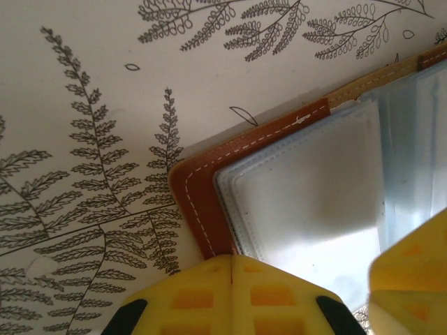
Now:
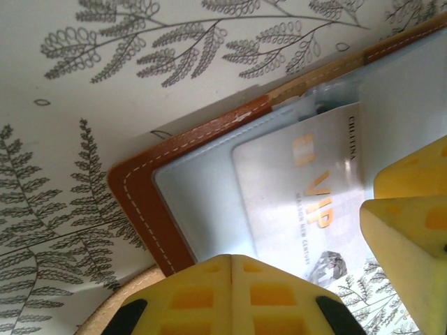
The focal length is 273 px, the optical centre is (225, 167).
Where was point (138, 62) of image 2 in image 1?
[226, 32]
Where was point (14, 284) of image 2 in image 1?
[81, 264]
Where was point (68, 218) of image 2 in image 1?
[140, 195]
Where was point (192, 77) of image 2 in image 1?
[273, 53]
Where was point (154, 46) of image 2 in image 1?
[242, 17]
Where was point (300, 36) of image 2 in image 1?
[373, 20]
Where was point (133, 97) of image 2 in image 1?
[218, 69]
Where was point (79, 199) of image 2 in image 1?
[154, 175]
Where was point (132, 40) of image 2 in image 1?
[223, 9]
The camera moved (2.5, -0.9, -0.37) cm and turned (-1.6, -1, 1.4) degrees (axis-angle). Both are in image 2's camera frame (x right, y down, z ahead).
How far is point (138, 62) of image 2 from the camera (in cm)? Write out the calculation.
Same point in image 1: (226, 32)
Lens distortion: small
Corrected for the turn = (226, 32) rotated by (1.6, 1, -1.4) degrees = (227, 22)
Shift in x = 227 - 138 = 89 px
Pixels from centre = 227 - 225 = 2 px
Depth = (focal length * move right - pixels from centre * move ahead) / shift = (273 * 2.5 - 2 * (-0.37)) / 89 = (682.5 - (-0.74)) / 89 = 683.24 / 89 = 7.7 cm
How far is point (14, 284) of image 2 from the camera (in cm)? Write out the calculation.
Same point in image 1: (81, 264)
Lens distortion: small
Corrected for the turn = (81, 264) rotated by (1.6, 1, -1.4) degrees = (91, 258)
Shift in x = 91 - 14 = 77 px
Pixels from centre = 91 - 225 = -134 px
Depth = (focal length * move right - pixels from centre * move ahead) / shift = (273 * 2.5 - (-134) * (-0.37)) / 77 = (682.5 - 49.58) / 77 = 632.92 / 77 = 8.2 cm
